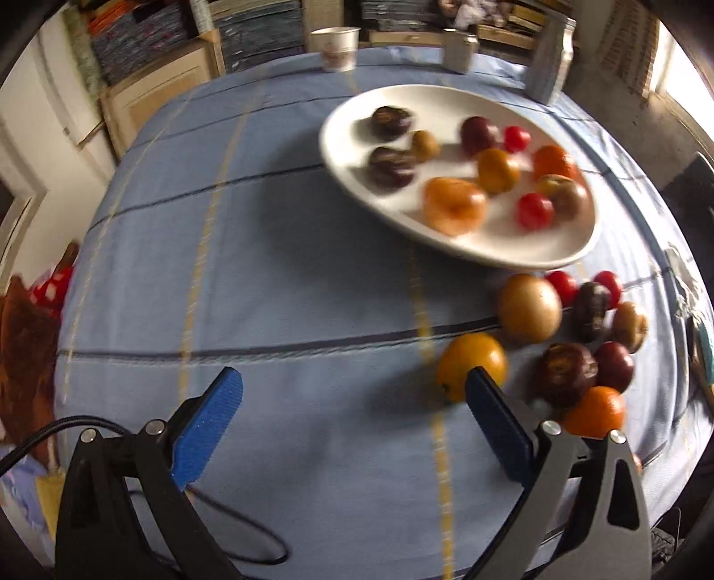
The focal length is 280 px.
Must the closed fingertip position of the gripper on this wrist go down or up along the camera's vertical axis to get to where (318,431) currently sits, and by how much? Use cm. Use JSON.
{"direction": "down", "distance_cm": 4.2}

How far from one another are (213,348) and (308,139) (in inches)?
8.80

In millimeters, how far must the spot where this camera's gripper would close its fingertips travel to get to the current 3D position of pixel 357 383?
26

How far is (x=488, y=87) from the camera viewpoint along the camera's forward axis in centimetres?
33.8

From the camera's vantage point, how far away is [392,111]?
21.8 cm

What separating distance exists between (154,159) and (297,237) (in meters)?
0.277

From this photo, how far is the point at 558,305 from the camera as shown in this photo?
0.461 feet

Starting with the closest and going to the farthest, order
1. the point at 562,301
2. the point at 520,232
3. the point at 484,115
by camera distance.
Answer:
the point at 562,301
the point at 520,232
the point at 484,115

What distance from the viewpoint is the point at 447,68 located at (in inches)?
14.26

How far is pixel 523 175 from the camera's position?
0.700 ft

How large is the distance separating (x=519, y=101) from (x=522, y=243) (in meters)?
0.368

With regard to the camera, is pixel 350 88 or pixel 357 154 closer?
pixel 357 154

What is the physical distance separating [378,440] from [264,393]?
71 millimetres

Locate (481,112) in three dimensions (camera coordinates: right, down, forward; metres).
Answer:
(0.151, -0.215, 0.245)

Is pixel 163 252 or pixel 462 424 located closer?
pixel 462 424

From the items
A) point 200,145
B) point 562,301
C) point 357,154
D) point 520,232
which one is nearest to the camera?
point 562,301

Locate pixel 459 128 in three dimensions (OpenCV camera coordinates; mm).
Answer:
(97, -152, 204)

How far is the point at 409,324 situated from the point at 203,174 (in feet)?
0.833

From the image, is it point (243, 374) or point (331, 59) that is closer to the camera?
point (243, 374)

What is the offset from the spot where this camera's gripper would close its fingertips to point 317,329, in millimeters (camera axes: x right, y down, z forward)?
(-21, -13, 35)

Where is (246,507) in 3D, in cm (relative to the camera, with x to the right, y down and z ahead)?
(-6.3, 12.7, 11.7)

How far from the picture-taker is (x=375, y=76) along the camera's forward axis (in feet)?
1.123

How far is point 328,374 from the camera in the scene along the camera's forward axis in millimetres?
154

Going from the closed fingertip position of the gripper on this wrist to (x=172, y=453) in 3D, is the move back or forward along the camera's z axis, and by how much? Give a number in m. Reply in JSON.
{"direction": "back", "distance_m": 0.075}

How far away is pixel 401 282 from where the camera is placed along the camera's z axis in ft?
0.582

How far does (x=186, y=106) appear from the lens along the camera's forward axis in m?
0.349

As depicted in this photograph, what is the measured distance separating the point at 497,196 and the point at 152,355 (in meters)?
0.301
